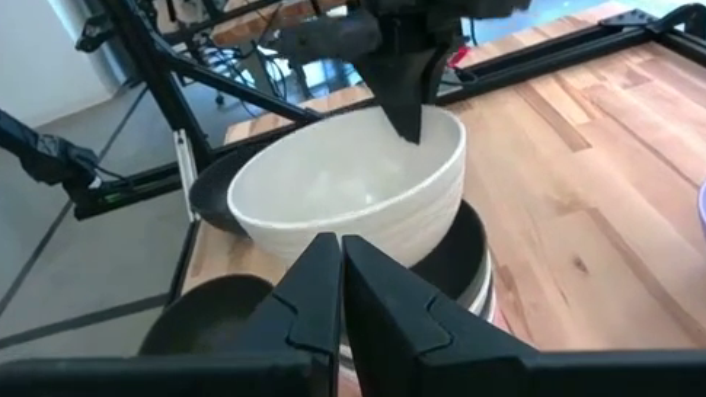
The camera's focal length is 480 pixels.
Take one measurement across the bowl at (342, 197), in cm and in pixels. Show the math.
True size ≈ 15.2 cm
Edge pixels: (229, 186), (463, 186)
Size in pixels = 463 - 229 = 234 px
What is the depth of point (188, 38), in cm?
192.3
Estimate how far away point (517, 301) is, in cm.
43.6
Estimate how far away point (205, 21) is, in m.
1.93
